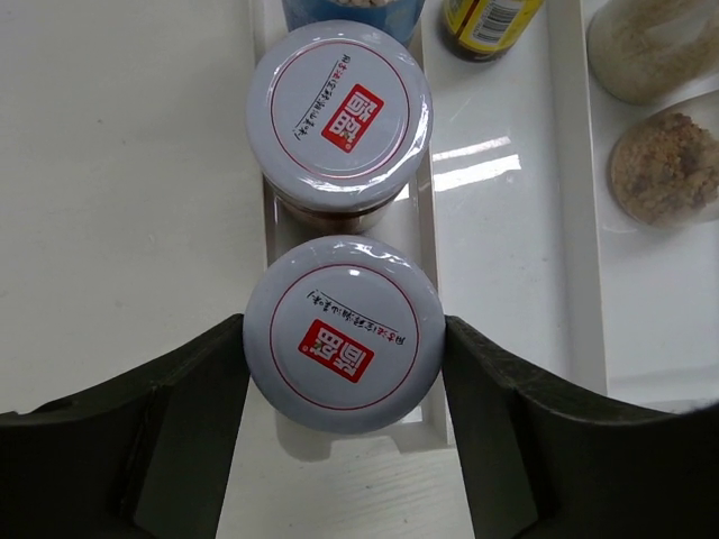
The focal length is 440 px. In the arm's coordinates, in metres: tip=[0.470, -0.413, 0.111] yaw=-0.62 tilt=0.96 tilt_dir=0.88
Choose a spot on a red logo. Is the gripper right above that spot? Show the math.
Red logo: at (343, 348)
Going straight down, the gripper lands at: (345, 323)
Gap right in the image: about -0.003 m
Gap up in the image: about -0.007 m
Image right, in the arm's axes = (cos(yaw), sin(yaw)) = (cos(-0.62), sin(-0.62)) = (0.814, -0.581)
Image up, in the arm's axes = (-sin(yaw), cos(yaw)) = (0.581, 0.814)
Move = gap right * image right + gap up * image up = -0.003 * (0.814, -0.581) + (-0.007) * (0.581, 0.814) = (-0.007, -0.004) m
Goal = tip + move = (0.470, -0.413) + (-0.007, -0.004) = (0.463, -0.417) m
Distance to move = sqrt((-0.007)^2 + (-0.004)^2) = 0.008 m
Lined up (within 0.02 m)? 0.008 < 0.02, so yes
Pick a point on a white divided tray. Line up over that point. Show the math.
White divided tray: at (494, 259)
Going straight down, the gripper lands at: (345, 323)
Gap right in the image: about 0.085 m
Gap up in the image: about 0.030 m
Image right, in the arm's axes = (cos(yaw), sin(yaw)) = (cos(-0.62), sin(-0.62)) = (0.814, -0.581)
Image up, in the arm's axes = (-sin(yaw), cos(yaw)) = (0.581, 0.814)
Move = gap right * image right + gap up * image up = 0.085 * (0.814, -0.581) + 0.030 * (0.581, 0.814) = (0.087, -0.025) m
Goal = tip + move = (0.470, -0.413) + (0.087, -0.025) = (0.557, -0.438) m
Distance to move = sqrt(0.087^2 + (-0.025)^2) = 0.091 m
Already lined up (within 0.02 m)? 0.091 >= 0.02, so no
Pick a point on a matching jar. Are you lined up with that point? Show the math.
Matching jar: at (339, 112)
Going straight down, the gripper lands at: (345, 323)
Gap right in the image: about -0.002 m
Gap up in the image: about 0.067 m
Image right, in the arm's axes = (cos(yaw), sin(yaw)) = (cos(-0.62), sin(-0.62)) = (0.814, -0.581)
Image up, in the arm's axes = (-sin(yaw), cos(yaw)) = (0.581, 0.814)
Move = gap right * image right + gap up * image up = -0.002 * (0.814, -0.581) + 0.067 * (0.581, 0.814) = (0.037, 0.056) m
Goal = tip + move = (0.470, -0.413) + (0.037, 0.056) = (0.507, -0.357) m
Distance to move = sqrt(0.037^2 + 0.056^2) = 0.067 m
Lined up (within 0.02 m)? 0.067 >= 0.02, so no
